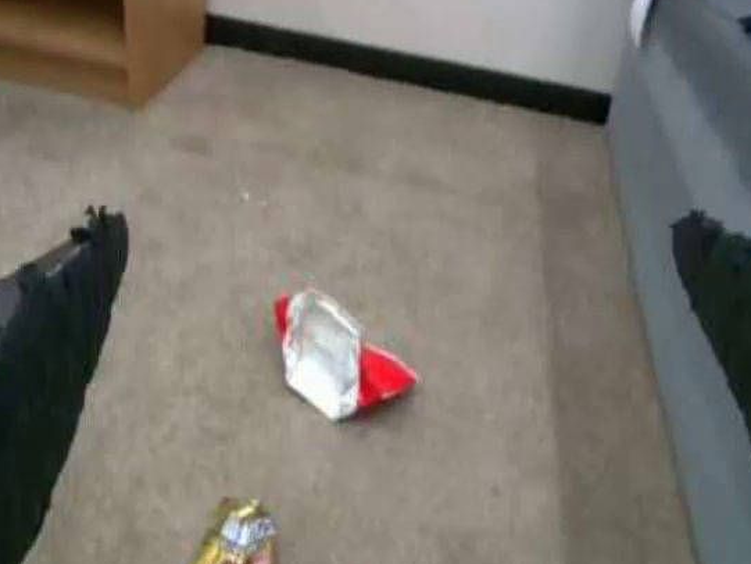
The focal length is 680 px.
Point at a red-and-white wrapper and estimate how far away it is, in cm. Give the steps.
Location: (346, 375)
Edges: (275, 310), (380, 405)
Size in pixels = √((380 - 275)² + (405 - 310)²) = 142 px
Real size ≈ 13.9 cm
Depth = focal length · real size / size in pixels = 680 · 13.9 / 142 = 66.6 cm
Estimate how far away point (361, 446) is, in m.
0.657
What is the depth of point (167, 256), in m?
0.853
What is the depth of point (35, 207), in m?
0.898
